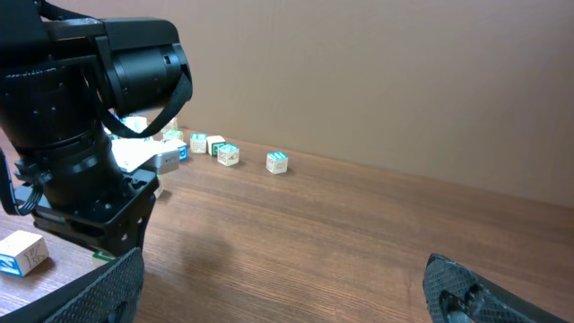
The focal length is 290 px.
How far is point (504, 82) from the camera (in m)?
0.498
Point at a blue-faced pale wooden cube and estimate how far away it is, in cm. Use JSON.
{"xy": [198, 138], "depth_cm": 58.5}
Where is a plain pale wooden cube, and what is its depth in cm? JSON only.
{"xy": [22, 247], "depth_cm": 28.7}
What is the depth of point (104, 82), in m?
0.195
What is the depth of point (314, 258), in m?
0.360
